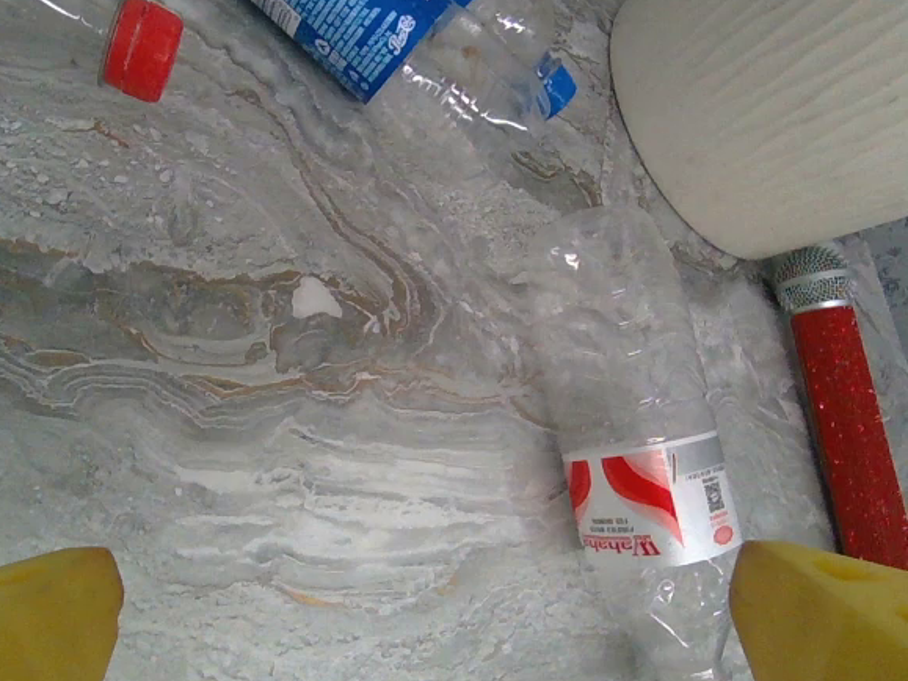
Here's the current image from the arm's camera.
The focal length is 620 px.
Which way would a fan aimed from the loose red cap seen at (143, 44) at the red-and-white label seen at (642, 473) push the air, right or left as seen by the camera?
right
If the loose red cap seen at (143, 44) tows the red-and-white label seen at (642, 473) behind it, which way is the pair heading in the image, left or right?
left
Reading the photo as a north-up map, which of the red-and-white label seen at (642, 473) or the loose red cap seen at (143, 44) would you reach first when walking in from its southern edge?
the red-and-white label
A graduated filter darkens the photo progressively toward its bottom edge. Which of the loose red cap seen at (143, 44) or the red-and-white label seen at (642, 473) gets darkened more?
the red-and-white label
